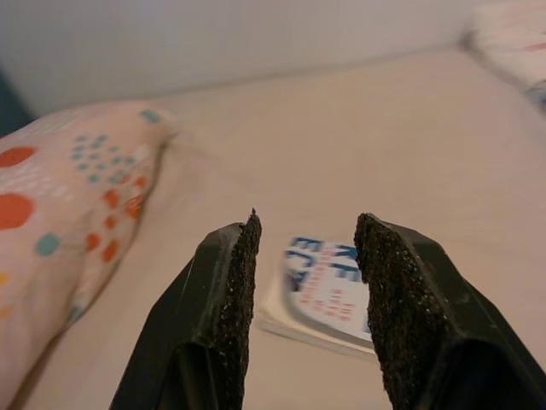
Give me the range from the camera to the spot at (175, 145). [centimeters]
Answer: 78.5 centimeters
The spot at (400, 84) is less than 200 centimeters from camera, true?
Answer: Yes
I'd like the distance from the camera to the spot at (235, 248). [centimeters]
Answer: 7.9 centimeters
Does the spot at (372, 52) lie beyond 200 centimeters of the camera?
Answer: No
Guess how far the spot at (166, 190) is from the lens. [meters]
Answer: 0.654 meters
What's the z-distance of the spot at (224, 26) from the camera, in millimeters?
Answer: 891 millimeters
